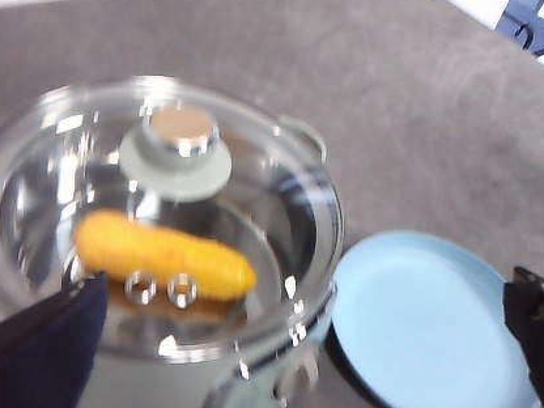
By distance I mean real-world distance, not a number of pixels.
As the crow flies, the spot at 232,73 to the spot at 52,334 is 682 millimetres.
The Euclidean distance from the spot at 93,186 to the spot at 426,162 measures 427 millimetres.
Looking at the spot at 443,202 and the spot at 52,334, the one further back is the spot at 443,202.
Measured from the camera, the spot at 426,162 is 723 millimetres away.
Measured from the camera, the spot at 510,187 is 723 millimetres away.
